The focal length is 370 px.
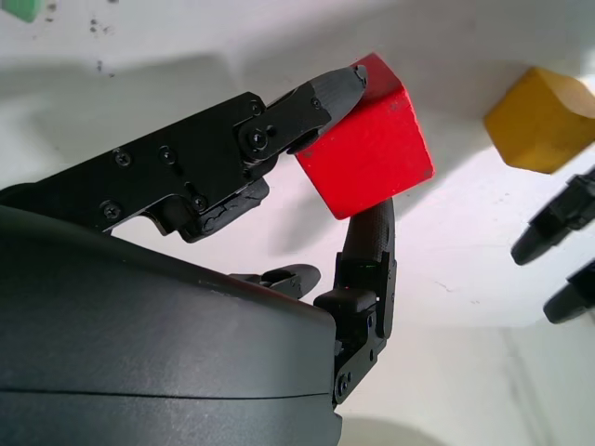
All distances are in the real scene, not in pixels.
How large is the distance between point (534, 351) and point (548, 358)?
4.9 cm

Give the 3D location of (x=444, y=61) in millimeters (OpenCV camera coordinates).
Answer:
(89, -104, 232)

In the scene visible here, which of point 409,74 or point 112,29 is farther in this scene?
point 409,74

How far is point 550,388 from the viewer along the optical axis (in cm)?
112.9

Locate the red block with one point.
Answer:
[372, 139]

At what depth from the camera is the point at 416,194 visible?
0.356 m

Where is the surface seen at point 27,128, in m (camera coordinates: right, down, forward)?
(-0.185, -0.063, 0.241)

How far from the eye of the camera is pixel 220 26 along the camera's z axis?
0.198m

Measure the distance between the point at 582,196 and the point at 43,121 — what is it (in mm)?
357

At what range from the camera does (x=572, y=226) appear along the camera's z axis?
24.4cm

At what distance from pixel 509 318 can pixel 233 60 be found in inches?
32.16

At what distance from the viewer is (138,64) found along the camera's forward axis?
211mm

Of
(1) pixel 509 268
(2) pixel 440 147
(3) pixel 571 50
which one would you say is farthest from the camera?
(1) pixel 509 268

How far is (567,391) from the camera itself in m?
1.134

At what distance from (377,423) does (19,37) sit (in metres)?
1.021

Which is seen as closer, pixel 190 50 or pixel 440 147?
pixel 190 50

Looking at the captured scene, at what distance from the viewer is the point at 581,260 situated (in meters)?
0.543

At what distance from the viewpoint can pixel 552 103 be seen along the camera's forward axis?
0.726ft
